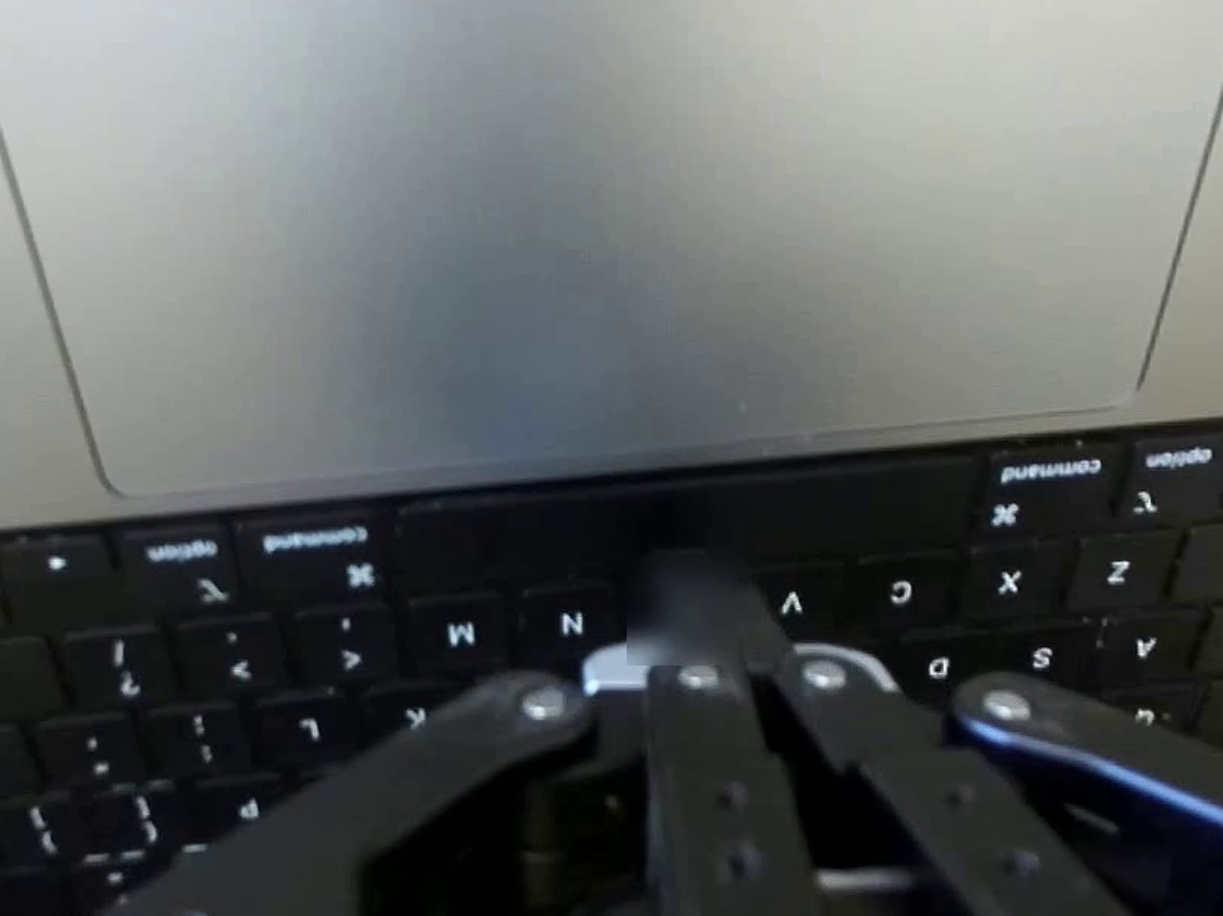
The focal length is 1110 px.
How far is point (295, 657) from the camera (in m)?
0.190
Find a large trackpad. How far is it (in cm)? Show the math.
Location: (479, 213)
Edges: (34, 229), (1184, 214)
Span in the image = √((1184 - 34)² + (229 - 214)²) = 1150 px
Actual span ≈ 15.9 cm
Distance = focal length × actual span / span in the image = 1110 × 15.9 / 1150 = 15.3 cm
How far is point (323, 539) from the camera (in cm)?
17.7
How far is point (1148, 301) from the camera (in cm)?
16.5
